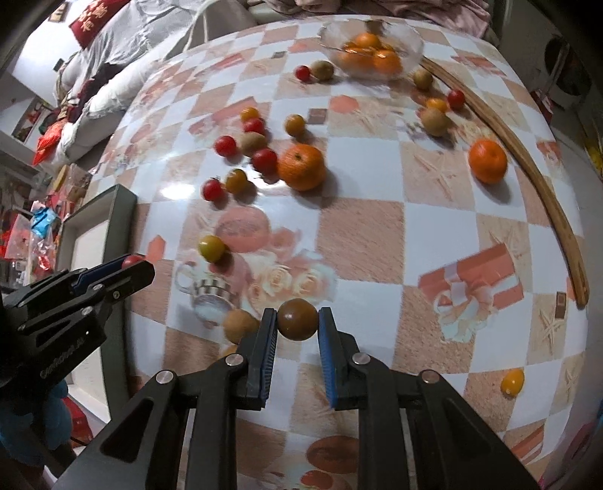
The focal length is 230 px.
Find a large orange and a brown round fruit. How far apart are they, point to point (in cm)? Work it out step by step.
Large orange: at (302, 169), depth ≈ 15.8 cm
Brown round fruit: at (296, 317), depth ≈ 10.8 cm
Gap in the image plane ≈ 9.1 cm
Depth gap = 15.8 − 10.8 = 5.0 cm
Distance = √(gap in the image plane² + depth gap²) = √(9.1² + 5.0²) = 10.4 cm
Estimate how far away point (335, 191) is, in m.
0.18
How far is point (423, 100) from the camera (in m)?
0.18
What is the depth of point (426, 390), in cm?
5.6
